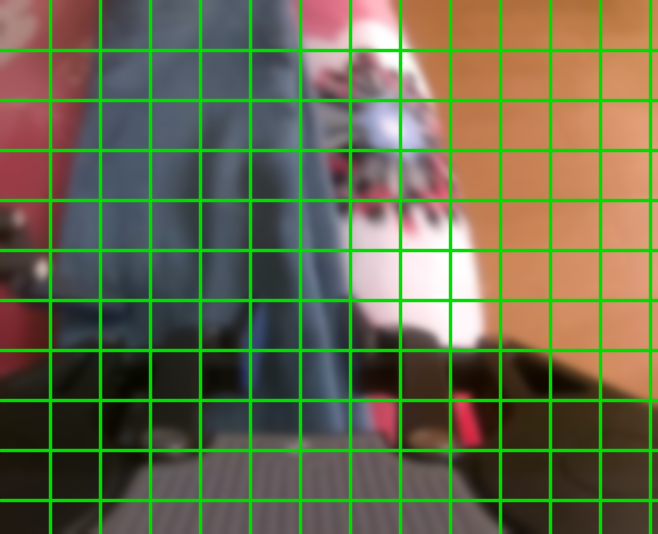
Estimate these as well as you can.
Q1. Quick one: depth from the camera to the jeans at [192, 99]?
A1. 25.9 centimeters

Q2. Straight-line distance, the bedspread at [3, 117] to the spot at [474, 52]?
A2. 101.0 centimeters

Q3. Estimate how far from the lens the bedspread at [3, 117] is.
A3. 30.9 centimeters

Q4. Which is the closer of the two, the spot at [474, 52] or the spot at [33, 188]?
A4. the spot at [33, 188]

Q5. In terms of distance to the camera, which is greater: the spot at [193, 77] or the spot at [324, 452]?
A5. the spot at [193, 77]

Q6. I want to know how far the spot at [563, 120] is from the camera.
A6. 85.7 centimeters

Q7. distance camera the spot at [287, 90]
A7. 24.3 centimeters

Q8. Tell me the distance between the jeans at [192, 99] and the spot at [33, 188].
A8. 13.1 centimeters

